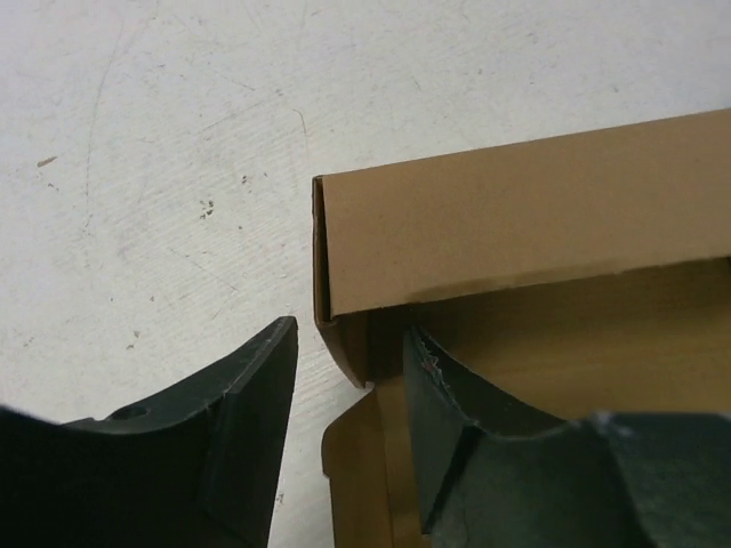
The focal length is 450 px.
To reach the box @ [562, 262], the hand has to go right.
